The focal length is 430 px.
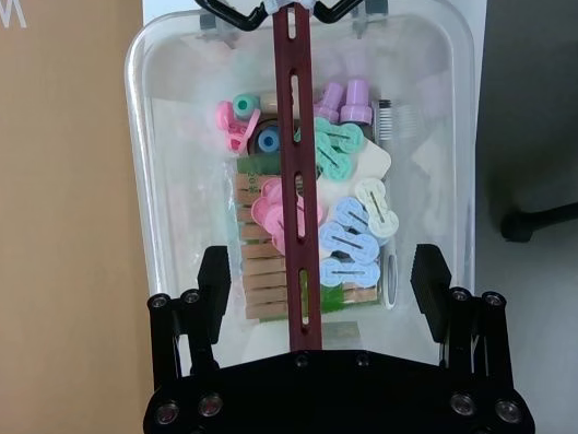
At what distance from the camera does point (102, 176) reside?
0.45 m

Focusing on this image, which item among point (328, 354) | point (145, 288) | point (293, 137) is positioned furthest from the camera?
point (145, 288)

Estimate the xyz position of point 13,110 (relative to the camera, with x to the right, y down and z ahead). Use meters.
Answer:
(-0.288, -0.111, 0.446)

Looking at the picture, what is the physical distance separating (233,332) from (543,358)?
917 mm

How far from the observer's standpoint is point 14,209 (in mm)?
466

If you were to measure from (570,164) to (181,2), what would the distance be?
3.033 ft

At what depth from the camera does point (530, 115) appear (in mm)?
936

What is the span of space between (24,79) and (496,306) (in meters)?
0.48

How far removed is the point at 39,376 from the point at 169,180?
0.37m

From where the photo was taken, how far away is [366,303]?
40.8cm

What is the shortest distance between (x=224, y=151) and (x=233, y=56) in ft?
0.34

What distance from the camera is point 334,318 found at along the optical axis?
404 mm

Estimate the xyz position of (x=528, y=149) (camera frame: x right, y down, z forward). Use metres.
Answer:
(0.535, -0.152, 0.948)

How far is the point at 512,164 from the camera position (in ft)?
3.13

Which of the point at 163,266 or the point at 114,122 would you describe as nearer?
the point at 163,266

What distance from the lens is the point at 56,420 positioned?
1.673 ft

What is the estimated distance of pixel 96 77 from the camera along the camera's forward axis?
0.43m

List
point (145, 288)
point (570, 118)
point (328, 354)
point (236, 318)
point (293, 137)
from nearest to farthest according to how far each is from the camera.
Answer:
point (328, 354)
point (293, 137)
point (236, 318)
point (145, 288)
point (570, 118)

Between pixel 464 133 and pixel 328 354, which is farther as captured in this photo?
pixel 464 133

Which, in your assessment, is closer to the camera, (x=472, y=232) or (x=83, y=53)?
(x=472, y=232)

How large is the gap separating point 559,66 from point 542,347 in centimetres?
64.1

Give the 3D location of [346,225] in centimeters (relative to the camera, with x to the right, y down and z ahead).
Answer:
(5.0, 0.8, 37.0)

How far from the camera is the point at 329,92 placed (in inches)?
14.19
